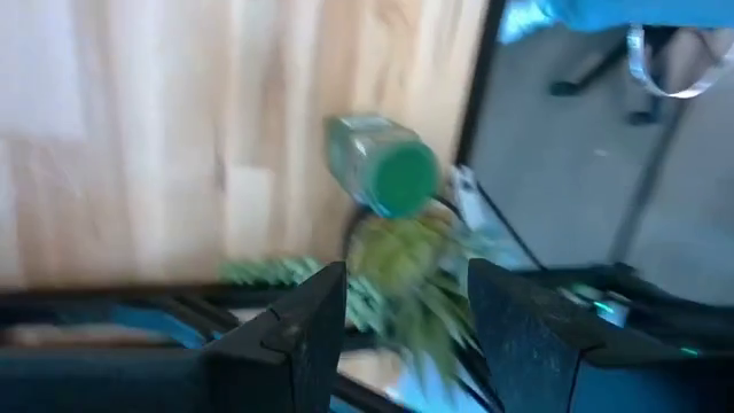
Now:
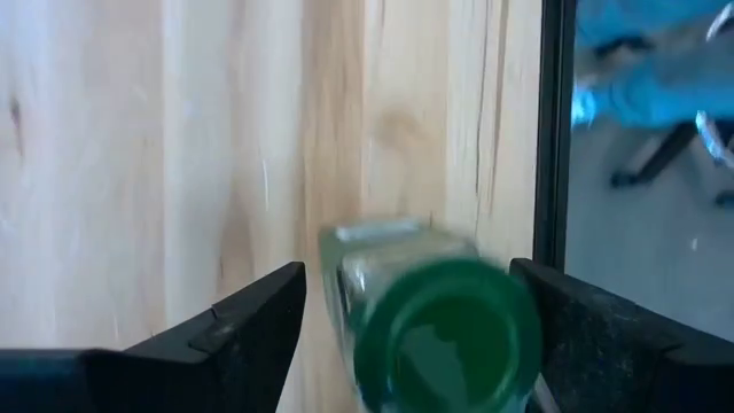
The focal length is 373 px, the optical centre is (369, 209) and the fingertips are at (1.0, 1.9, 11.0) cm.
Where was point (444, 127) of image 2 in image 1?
[420, 15]
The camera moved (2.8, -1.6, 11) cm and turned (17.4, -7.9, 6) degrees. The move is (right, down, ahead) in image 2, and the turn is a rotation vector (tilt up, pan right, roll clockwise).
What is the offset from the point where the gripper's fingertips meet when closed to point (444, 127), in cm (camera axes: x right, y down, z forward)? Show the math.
Match in image 1: (420, 15)
Lens distortion: small, but the shift is too small to rely on once the turn is undone
Depth by eye ~ 18.7 cm
Right of the camera = (x - centre x) * depth / focal length = (444 - 369) * 18.7 / 373 = 3.8 cm
Down from the camera = (y - centre y) * depth / focal length = (127 - 209) * 18.7 / 373 = -4.1 cm
From the fingertips = (right, down, depth) - fingertips = (3.8, -4.1, 18.7) - (1.0, 1.9, 11.0) = (2.8, -6.0, 7.7) cm
Would closing now pinch that exact spot? no
